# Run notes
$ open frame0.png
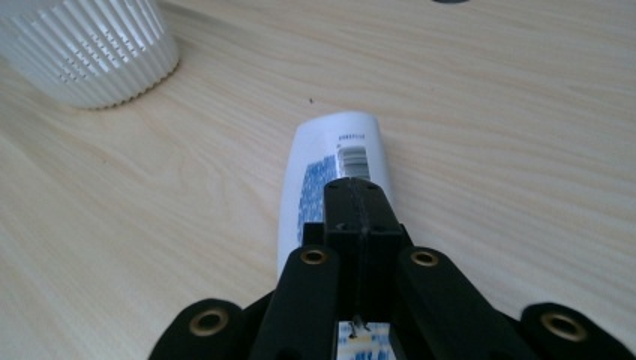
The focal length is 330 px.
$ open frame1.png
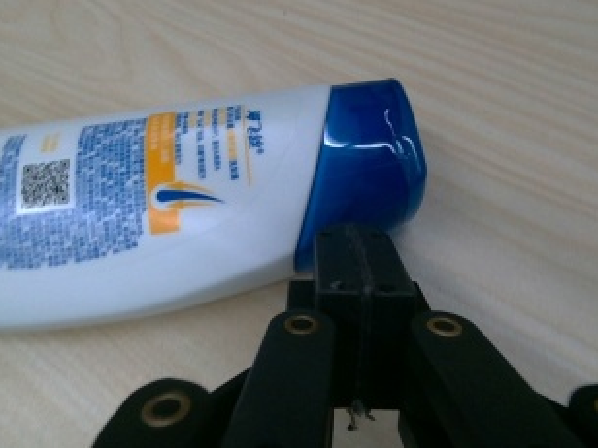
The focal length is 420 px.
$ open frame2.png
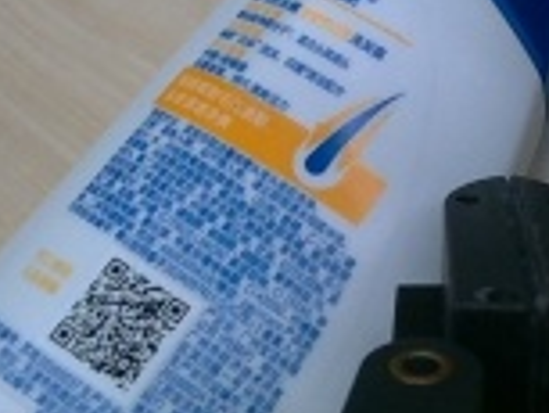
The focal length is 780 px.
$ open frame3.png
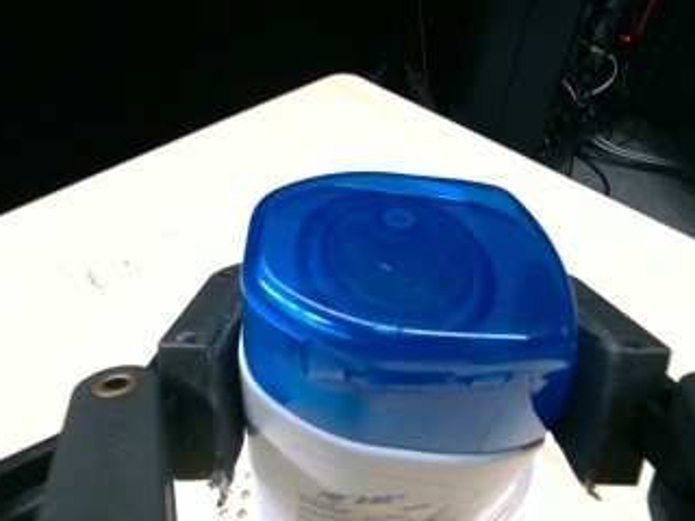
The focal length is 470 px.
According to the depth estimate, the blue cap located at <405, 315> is 6.4 centimetres from the camera.
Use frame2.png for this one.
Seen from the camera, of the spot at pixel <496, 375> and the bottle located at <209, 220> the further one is the bottle located at <209, 220>.
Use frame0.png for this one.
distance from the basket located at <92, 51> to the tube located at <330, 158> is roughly 19.5 centimetres
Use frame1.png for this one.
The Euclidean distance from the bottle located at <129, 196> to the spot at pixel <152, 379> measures 5.3 centimetres.
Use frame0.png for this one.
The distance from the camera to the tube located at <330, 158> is 16.8 centimetres.
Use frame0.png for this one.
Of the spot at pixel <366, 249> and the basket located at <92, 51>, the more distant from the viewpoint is the basket located at <92, 51>.
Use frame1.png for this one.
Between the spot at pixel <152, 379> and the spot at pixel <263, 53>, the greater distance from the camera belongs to the spot at pixel <263, 53>.
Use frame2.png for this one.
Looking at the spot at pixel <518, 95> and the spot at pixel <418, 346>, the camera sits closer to the spot at pixel <418, 346>.
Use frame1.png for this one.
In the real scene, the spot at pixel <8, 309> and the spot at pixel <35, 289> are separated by 1.0 centimetres, point to point.
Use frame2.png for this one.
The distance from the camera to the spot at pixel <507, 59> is 11.4 centimetres.
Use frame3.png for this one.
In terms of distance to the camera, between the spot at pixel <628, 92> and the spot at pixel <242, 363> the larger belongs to the spot at pixel <628, 92>.
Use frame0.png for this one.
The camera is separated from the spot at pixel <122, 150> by 24.4 centimetres.
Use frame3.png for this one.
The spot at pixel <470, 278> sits 7.0 centimetres from the camera.
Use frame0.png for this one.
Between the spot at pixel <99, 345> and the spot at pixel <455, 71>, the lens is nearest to the spot at pixel <99, 345>.
